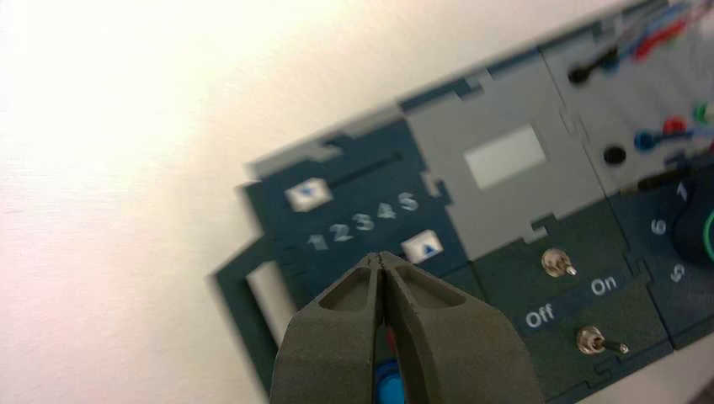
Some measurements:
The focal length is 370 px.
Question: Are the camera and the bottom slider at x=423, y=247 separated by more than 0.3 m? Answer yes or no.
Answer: No.

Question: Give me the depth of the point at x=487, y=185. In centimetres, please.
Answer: About 22.6 cm.

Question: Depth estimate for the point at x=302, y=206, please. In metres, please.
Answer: About 0.214 m.

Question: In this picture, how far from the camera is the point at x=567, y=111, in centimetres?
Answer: About 23.1 cm.

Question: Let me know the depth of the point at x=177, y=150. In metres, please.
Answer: About 0.299 m.

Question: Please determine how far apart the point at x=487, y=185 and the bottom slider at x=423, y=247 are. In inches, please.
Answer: About 2.2 in.

